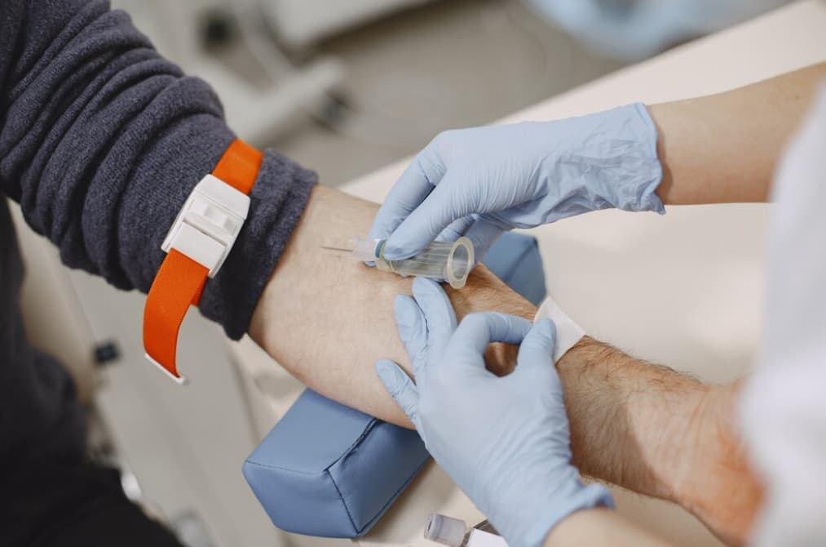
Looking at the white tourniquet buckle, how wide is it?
Roughly 4.0 cm.
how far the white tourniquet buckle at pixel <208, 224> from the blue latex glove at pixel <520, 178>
Best guess: 20.5 cm.
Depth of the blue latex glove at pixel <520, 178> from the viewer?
Close to 73.4 cm.
